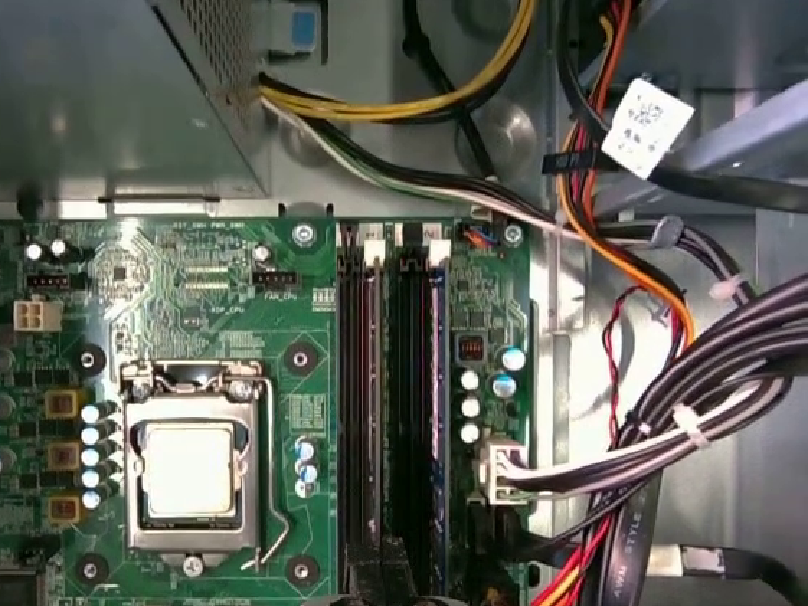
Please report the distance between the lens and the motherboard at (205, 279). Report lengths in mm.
200 mm

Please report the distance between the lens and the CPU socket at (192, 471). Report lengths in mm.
194 mm

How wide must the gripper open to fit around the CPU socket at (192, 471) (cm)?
4.5 cm

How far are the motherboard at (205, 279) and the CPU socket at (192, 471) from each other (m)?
0.066 m

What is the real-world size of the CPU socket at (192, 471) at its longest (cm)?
6.6 cm

